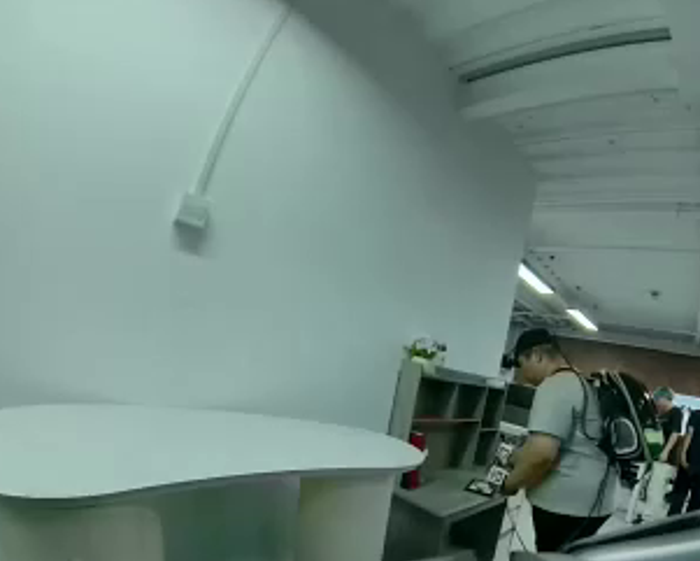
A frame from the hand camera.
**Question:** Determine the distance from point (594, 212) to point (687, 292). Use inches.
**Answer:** Estimated: 78.7 in.

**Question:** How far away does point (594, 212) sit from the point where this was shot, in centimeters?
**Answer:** 261.3 cm from the camera.

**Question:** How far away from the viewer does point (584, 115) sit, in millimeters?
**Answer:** Depth: 1776 mm.

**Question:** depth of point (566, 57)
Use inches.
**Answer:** I'd say 58.2 in.

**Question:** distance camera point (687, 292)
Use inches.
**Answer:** 116.4 in or so.

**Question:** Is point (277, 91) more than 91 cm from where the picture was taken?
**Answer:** Yes.

